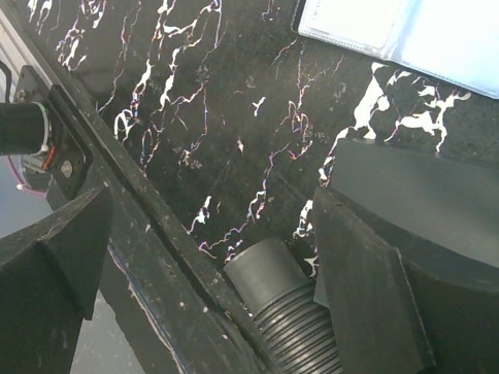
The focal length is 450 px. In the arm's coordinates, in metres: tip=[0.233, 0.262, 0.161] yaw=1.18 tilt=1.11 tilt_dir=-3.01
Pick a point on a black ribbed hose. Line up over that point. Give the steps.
Black ribbed hose: at (272, 283)
Going straight down, the gripper lands at: (374, 176)
Error right in the image ≈ -0.064 m
Error up in the image ≈ -0.068 m
Image right, in the arm's axes = (cos(yaw), sin(yaw)) = (cos(1.18), sin(1.18)) = (0.381, 0.925)
Image up, in the arm's axes = (-sin(yaw), cos(yaw)) = (-0.925, 0.381)
Move = error right · image right + error up · image up = -0.064 · (0.381, 0.925) + (-0.068) · (-0.925, 0.381) = (0.039, -0.085) m
Target = tip + move = (0.233, 0.262) + (0.039, -0.085) = (0.272, 0.177) m
Distance to move = √(0.039² + (-0.085)²) = 0.094 m
Already lined up (within 0.02 m)? 0.094 ≥ 0.02, so no
